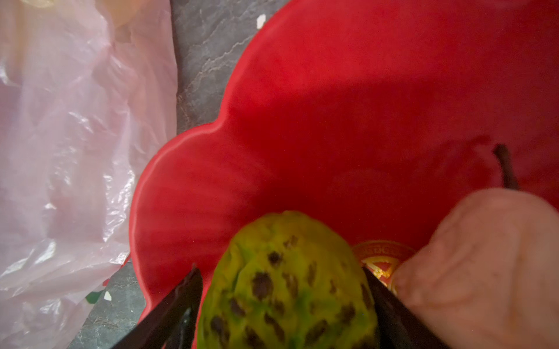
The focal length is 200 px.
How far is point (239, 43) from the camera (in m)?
0.122
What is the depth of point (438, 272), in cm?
7.5
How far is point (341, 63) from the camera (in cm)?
7.6
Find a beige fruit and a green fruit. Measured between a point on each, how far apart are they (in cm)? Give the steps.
Beige fruit: at (484, 256), depth ≈ 6.9 cm
Green fruit: at (287, 287), depth ≈ 6.4 cm
Gap across the image ≈ 7.0 cm
Depth gap = 6.9 - 6.4 = 0.5 cm
Total distance = √(gap across the image² + depth gap²) = √(7.0² + 0.5²) = 7.0 cm
